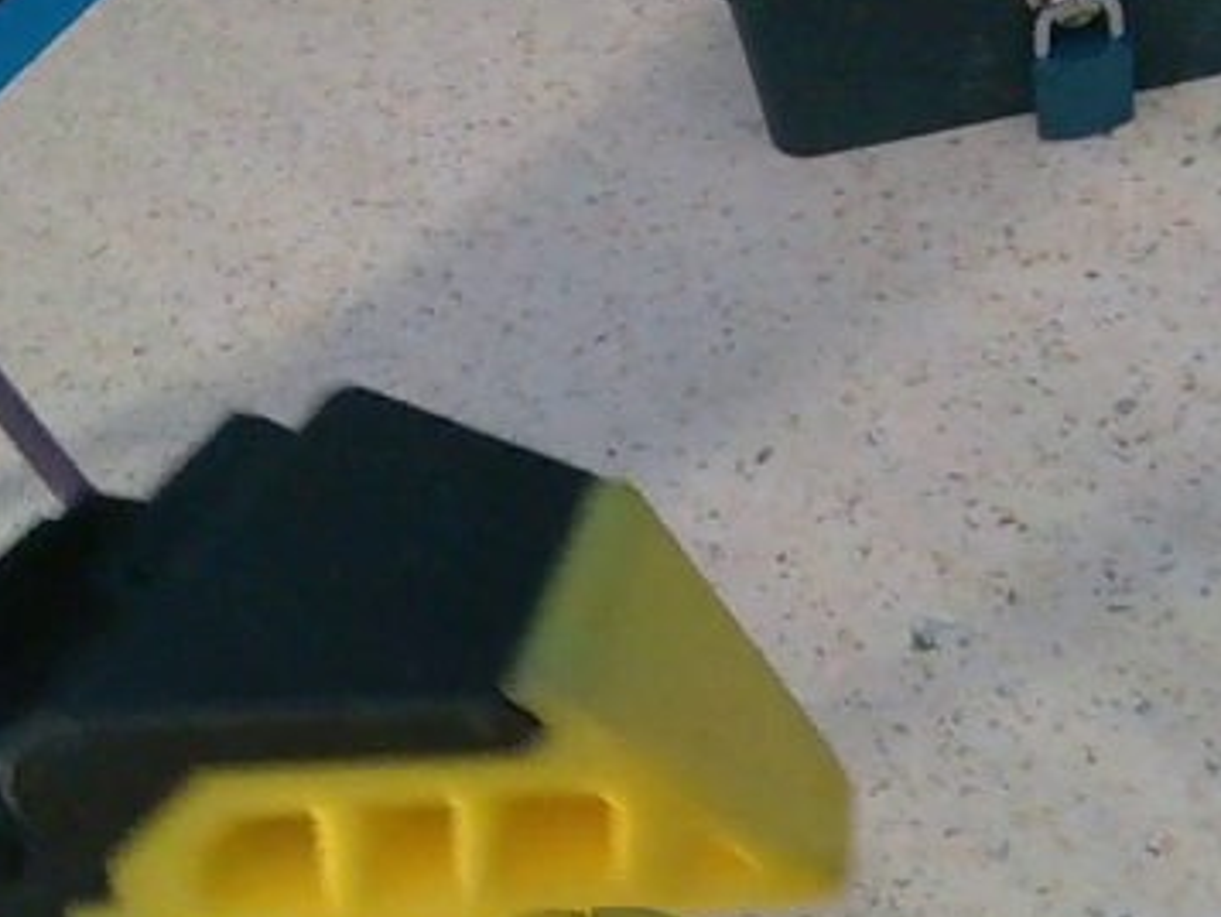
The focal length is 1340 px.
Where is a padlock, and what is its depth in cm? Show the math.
Pixel: (1085, 49)
Endpoints: (1034, 65), (1133, 65)
Size in pixels = 1133 - 1034 = 99 px
True size: about 2.5 cm
Distance = focal length * true size / size in pixels = 1340 * 2.5 / 99 = 33.8 cm
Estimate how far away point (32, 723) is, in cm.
9.7
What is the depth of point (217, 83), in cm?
50.3
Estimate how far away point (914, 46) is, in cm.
34.2
